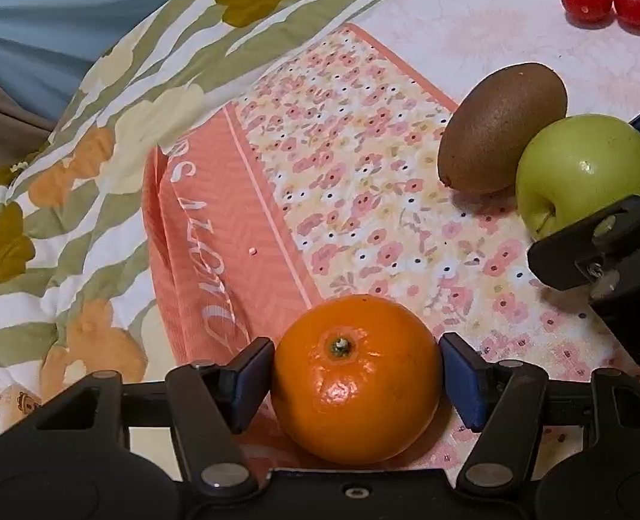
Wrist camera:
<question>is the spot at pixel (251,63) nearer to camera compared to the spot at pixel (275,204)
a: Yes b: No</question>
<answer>b</answer>
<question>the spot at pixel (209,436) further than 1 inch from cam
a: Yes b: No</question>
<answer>a</answer>
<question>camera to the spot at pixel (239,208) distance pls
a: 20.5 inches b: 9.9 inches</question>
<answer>b</answer>
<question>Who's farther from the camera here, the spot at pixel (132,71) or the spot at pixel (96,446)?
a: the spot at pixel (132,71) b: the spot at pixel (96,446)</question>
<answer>a</answer>
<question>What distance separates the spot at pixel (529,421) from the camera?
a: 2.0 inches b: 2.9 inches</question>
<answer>b</answer>
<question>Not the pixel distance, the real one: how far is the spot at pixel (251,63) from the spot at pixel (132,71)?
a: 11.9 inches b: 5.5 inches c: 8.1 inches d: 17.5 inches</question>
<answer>d</answer>
